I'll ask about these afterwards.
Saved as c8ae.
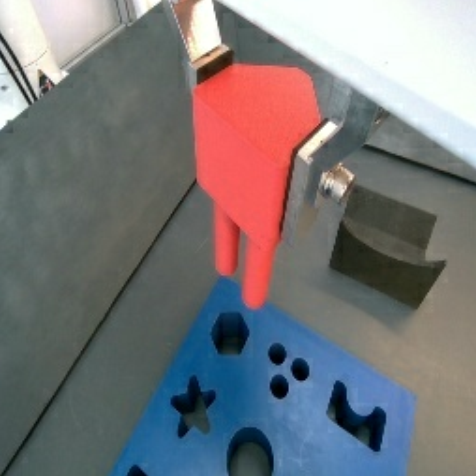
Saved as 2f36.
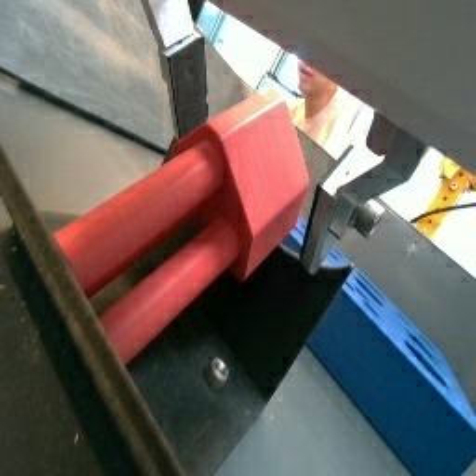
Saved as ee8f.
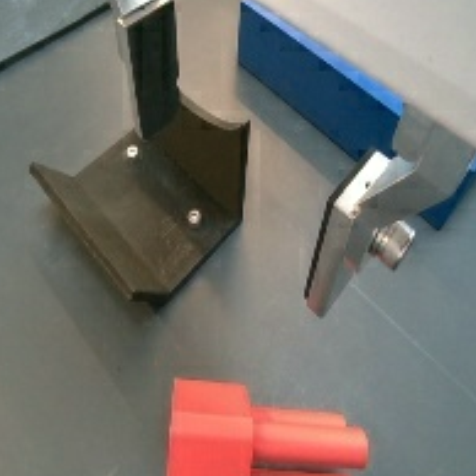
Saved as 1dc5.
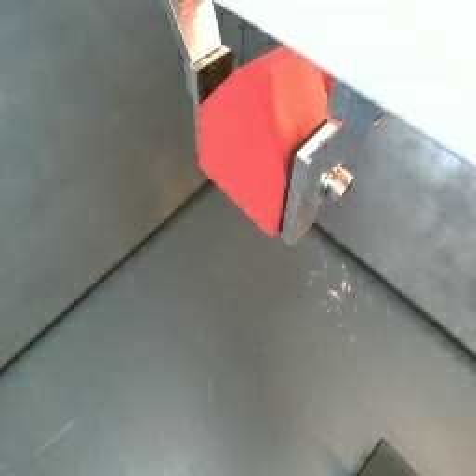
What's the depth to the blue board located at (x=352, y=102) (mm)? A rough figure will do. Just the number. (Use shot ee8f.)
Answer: 323
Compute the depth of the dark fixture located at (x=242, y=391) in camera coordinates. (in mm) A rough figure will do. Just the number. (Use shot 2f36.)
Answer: 143
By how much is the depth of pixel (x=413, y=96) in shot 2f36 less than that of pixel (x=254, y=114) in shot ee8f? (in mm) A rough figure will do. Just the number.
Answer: 302
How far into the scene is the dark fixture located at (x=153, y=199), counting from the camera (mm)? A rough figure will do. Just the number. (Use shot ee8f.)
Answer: 301
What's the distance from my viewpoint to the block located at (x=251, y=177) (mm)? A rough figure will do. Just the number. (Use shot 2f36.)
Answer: 119
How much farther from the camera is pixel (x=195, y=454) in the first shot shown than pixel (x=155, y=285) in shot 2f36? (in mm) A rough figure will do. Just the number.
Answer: 164
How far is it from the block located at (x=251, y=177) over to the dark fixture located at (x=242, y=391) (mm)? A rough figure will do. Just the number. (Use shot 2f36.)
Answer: 79
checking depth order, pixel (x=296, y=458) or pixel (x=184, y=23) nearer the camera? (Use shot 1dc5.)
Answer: pixel (x=184, y=23)
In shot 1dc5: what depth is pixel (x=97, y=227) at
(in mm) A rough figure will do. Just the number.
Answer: 284
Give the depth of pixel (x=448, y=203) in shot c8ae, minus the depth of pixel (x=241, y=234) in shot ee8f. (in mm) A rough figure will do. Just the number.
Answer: 179
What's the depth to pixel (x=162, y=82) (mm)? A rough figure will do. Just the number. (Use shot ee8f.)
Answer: 160
